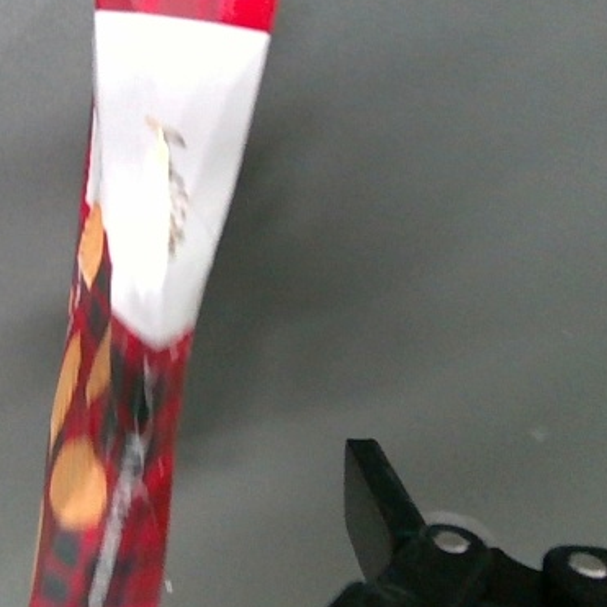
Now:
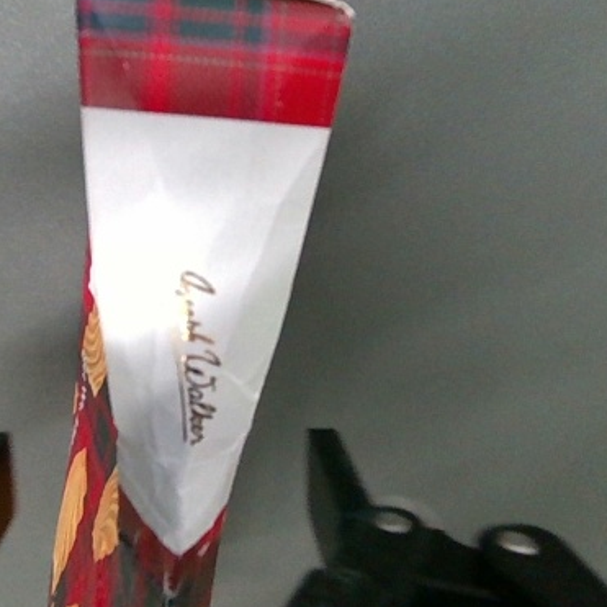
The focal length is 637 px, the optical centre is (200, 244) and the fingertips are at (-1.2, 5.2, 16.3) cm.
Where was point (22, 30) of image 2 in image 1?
out of view
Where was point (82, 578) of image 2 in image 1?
[77, 424]
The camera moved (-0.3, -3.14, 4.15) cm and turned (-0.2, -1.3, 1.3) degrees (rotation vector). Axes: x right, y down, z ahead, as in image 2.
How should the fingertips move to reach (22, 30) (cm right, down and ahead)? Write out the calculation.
Same point in image 1: out of view, so can't triangulate
Depth by eye ≈ 19.2 cm
Right of the camera = (x − centre x) × depth / focal length = (22 − 200) × 19.2 / 637 = -5.4 cm
Down from the camera = (y − centre y) × depth / focal length = (30 − 244) × 19.2 / 637 = -6.5 cm
From the fingertips = (right, down, depth) − fingertips = (-5.4, -6.5, 19.2) − (-1.2, 5.2, 16.3) = (-4.2, -11.7, 2.9) cm
Between the fingers? no
